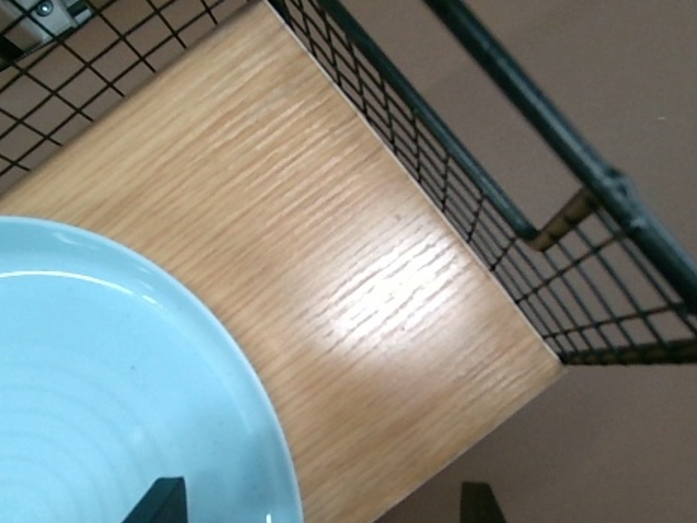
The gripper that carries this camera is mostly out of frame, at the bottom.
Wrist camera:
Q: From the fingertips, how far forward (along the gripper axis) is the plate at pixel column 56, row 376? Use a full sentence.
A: To be level with the plate, the gripper must still advance 16 millimetres.
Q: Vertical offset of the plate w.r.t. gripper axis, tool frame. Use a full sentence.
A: In tool coordinates, the vertical delta from the gripper's pointing axis to the plate is 33 millimetres up.
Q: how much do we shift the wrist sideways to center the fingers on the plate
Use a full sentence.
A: The off-center distance of the plate from the gripper centerline is 83 millimetres to the left.
